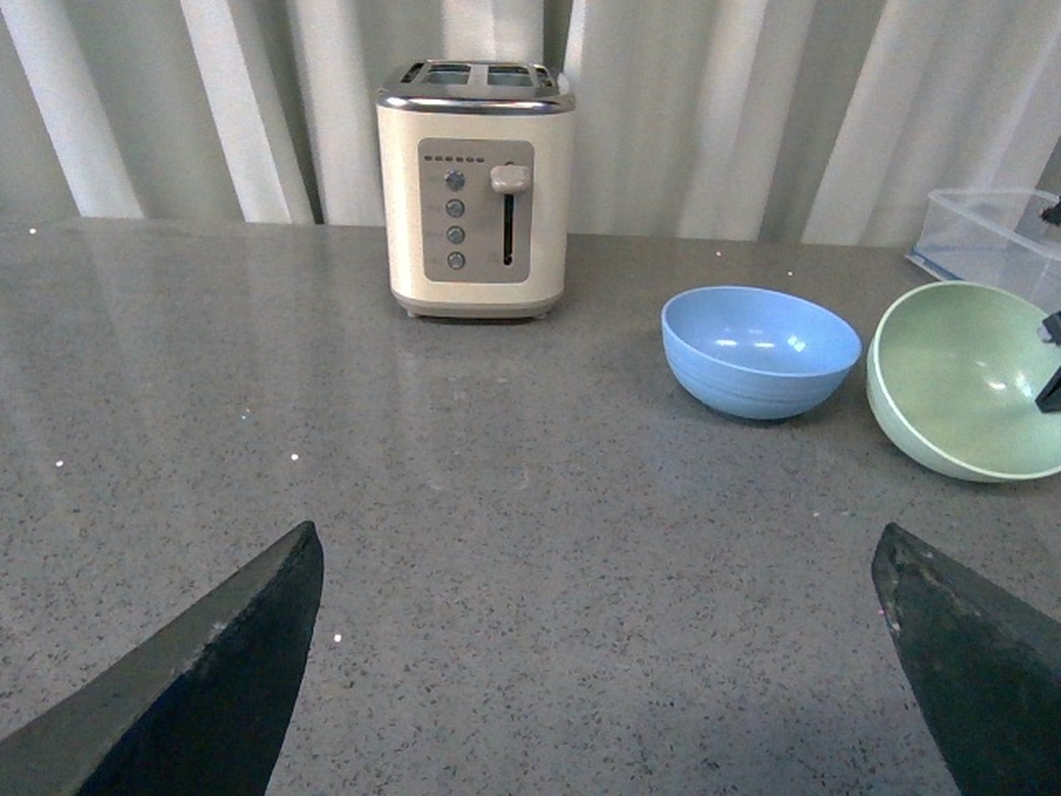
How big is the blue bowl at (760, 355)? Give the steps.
Actual size: about 13.4 cm
Edges: (665, 353), (859, 353)
Size in pixels = 859 - 665 = 194 px
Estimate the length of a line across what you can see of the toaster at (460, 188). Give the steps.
Actual size: about 14.2 cm
Edges: (384, 186), (568, 192)
Size in pixels = sqrt((568 - 384)^2 + (192 - 186)^2) = 184 px
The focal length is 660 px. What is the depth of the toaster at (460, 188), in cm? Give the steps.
Distance from the camera = focal length * actual size / size in pixels = 660 * 14.2 / 184 = 50.9 cm
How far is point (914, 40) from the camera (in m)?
0.668
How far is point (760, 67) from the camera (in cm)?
68.0
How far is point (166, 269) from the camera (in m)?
0.669
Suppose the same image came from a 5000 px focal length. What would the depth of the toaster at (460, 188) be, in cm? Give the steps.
Distance from the camera = focal length * actual size / size in pixels = 5000 * 14.2 / 184 = 385.9 cm
